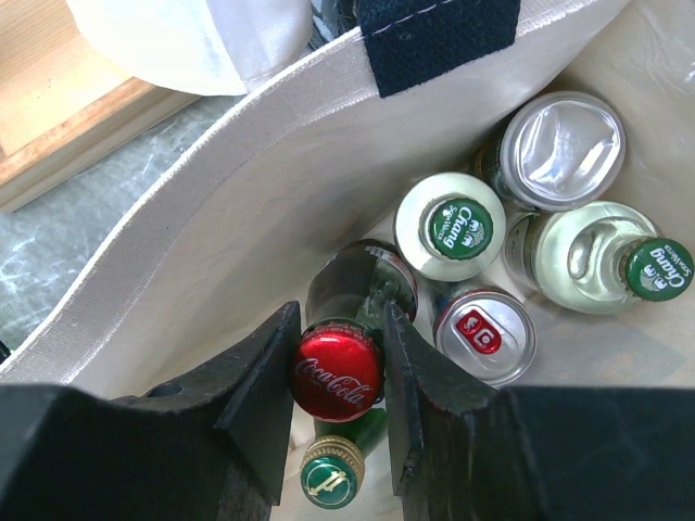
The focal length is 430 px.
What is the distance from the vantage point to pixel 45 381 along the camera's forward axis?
133mm

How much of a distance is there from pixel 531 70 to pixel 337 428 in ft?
0.564

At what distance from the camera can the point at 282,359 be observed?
0.098 metres

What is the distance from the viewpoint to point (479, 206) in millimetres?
182

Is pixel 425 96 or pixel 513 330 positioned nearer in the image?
pixel 425 96

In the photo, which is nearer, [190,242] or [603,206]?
[190,242]

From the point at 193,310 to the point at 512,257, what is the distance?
0.687ft

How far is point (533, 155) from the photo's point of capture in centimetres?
19.5

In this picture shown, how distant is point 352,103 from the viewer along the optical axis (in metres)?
0.122

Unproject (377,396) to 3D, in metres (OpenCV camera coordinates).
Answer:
(0.006, 0.039, 0.119)

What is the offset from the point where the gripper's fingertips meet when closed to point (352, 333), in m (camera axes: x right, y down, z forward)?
(0.004, 0.002, -0.031)

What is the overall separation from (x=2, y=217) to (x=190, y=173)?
41.4cm

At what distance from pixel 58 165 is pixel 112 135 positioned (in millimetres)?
54

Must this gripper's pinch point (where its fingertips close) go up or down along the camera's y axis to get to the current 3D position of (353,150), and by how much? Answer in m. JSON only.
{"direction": "up", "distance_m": 0.060}

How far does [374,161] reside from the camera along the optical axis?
0.626 feet

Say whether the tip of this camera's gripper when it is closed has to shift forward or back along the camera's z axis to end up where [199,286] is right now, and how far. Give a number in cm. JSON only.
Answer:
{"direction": "forward", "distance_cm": 3.6}

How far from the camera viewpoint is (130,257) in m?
0.119

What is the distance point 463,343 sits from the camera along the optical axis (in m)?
0.224

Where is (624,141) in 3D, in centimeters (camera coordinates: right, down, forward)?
(12.2, -5.3, 19.1)

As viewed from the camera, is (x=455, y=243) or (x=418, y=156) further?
(x=418, y=156)

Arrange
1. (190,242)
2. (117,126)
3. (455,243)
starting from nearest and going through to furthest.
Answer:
(190,242), (455,243), (117,126)

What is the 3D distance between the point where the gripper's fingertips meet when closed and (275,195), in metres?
0.055

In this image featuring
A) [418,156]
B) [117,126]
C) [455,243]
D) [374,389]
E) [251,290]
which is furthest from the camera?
[117,126]

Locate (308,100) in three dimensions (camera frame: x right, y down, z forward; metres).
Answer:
(-0.013, -0.042, 0.113)

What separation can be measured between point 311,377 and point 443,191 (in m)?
0.137

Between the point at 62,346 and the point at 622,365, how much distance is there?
0.793 ft

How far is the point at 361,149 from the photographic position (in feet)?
0.550
